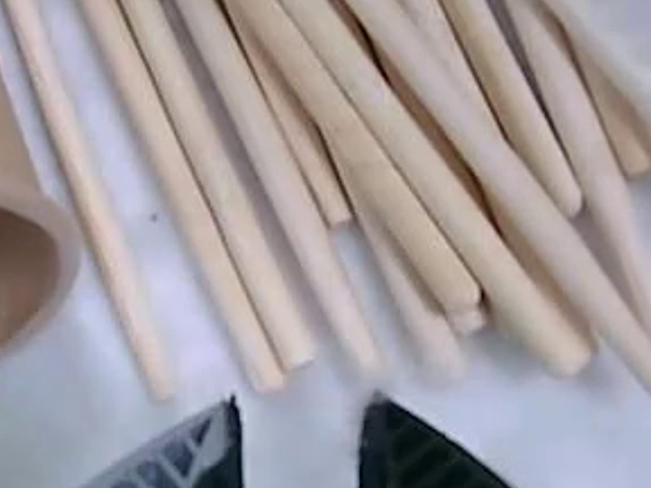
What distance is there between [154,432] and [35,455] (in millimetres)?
21

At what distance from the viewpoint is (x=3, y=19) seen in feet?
0.57

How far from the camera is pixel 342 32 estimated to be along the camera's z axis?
150 mm

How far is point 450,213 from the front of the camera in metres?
0.14

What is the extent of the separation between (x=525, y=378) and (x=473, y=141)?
0.03 m

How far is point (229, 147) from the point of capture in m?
0.16

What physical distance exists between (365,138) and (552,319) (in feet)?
0.12

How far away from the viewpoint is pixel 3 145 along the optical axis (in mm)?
114

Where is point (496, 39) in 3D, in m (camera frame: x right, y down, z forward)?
(0.024, -0.029, 0.145)

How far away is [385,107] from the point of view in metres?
0.15

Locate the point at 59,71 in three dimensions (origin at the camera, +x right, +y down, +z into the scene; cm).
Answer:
(-4.4, -2.8, 16.7)

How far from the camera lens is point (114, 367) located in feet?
0.52

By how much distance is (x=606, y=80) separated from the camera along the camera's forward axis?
141 mm

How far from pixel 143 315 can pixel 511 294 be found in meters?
0.06

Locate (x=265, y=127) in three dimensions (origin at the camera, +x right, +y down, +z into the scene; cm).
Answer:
(-0.9, -1.8, 15.3)

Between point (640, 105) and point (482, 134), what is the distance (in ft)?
0.07

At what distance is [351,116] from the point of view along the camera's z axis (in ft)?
0.49
